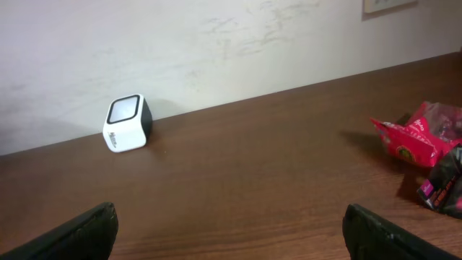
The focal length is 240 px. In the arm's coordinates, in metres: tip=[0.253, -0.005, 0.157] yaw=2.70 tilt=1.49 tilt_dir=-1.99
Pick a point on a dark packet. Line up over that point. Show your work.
Dark packet: at (442, 191)
Where the gripper would land: below the picture
Error right in the picture ~ 0.199 m
Error up in the picture ~ 0.122 m
Picture right, in the arm's axes = (cos(yaw), sin(yaw)) = (cos(2.70), sin(2.70)) = (-0.904, 0.427)
Picture up, in the arm's axes = (-sin(yaw), cos(yaw)) = (-0.427, -0.904)
Move = error right * picture right + error up * picture up = 0.199 * (-0.904, 0.427) + 0.122 * (-0.427, -0.904) = (-0.232, -0.025) m
Goal = tip + move = (0.253, -0.005) + (-0.232, -0.025) = (0.021, -0.030) m
Length of the move = sqrt((-0.232)**2 + (-0.025)**2) = 0.233 m
Lined up already (within 0.02 m)? 0.233 >= 0.02, so no
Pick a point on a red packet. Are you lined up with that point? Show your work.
Red packet: at (419, 141)
Where the gripper would land: below the picture
Error right in the picture ~ 0.201 m
Error up in the picture ~ 0.167 m
Picture right, in the arm's axes = (cos(yaw), sin(yaw)) = (cos(2.70), sin(2.70)) = (-0.904, 0.427)
Picture up, in the arm's axes = (-sin(yaw), cos(yaw)) = (-0.427, -0.904)
Move = error right * picture right + error up * picture up = 0.201 * (-0.904, 0.427) + 0.167 * (-0.427, -0.904) = (-0.253, -0.065) m
Goal = tip + move = (0.253, -0.005) + (-0.253, -0.065) = (0.000, -0.070) m
Length of the move = sqrt((-0.253)**2 + (-0.065)**2) = 0.261 m
Lined up (within 0.02 m)? 0.261 >= 0.02, so no
